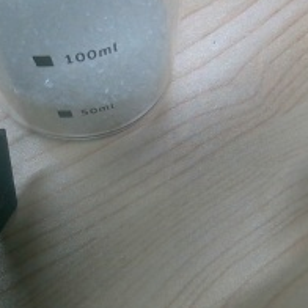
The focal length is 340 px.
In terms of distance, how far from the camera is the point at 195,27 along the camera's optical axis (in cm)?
16.1

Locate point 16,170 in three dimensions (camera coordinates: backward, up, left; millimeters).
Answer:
(-134, -6, 54)

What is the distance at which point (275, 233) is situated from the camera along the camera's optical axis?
0.13m

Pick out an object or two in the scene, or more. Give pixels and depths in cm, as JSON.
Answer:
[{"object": "jar", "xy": [71, 40], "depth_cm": 8.4}]

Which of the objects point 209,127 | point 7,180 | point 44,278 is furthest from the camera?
point 209,127

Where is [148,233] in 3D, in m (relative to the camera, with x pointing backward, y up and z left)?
(-0.126, -0.029, 0.002)

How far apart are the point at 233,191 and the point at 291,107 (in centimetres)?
4.6

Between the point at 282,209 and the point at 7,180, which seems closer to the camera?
the point at 7,180

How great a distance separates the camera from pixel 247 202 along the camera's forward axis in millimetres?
131

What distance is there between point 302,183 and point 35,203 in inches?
4.07

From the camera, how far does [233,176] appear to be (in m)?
0.13

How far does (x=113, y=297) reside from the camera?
4.64 inches

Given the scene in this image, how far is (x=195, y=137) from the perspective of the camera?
14.0 cm

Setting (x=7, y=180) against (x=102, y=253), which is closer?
(x=7, y=180)

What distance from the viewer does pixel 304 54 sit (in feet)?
0.51

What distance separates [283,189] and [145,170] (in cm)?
5.4

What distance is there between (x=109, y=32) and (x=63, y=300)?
0.09 metres

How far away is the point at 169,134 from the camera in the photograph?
5.52 inches
